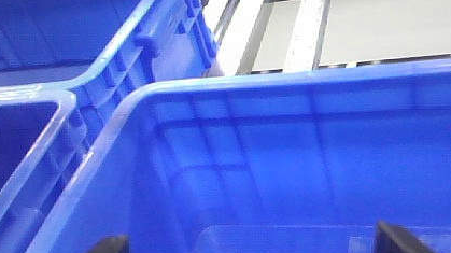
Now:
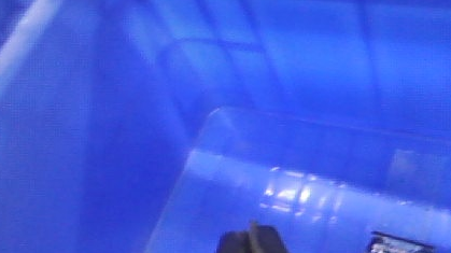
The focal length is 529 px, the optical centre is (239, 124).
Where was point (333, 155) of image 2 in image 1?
[304, 248]
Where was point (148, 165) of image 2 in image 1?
out of view
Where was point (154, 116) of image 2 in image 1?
[166, 228]
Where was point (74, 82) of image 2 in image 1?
[122, 191]
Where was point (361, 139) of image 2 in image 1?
[323, 234]
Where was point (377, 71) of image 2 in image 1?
[330, 173]
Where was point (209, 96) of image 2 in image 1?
[201, 216]
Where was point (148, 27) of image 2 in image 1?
[163, 158]
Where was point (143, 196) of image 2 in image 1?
out of view
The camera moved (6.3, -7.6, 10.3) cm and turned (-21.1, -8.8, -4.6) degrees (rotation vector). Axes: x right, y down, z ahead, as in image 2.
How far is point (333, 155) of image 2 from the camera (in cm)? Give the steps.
Match in image 1: (304, 248)
Lens distortion: small
Without the rotation = (304, 248) rotated by (21.1, 8.8, 4.6) degrees = (385, 59)
Disparity in y = 59 − 155 = -96 px
Pixels from centre = 59 − 124 = -65 px
Depth = (focal length × move down − pixels from centre × move ahead) / disparity = (529 × (-7.6) − (-65) × 10.3) / (-96) = (-4020.4 − (-669.5)) / (-96) = -3350.9 / (-96) = 34.9 cm
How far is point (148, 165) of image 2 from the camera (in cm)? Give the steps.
Match in image 1: out of view, so can't triangulate
Depth ≈ 34.4 cm
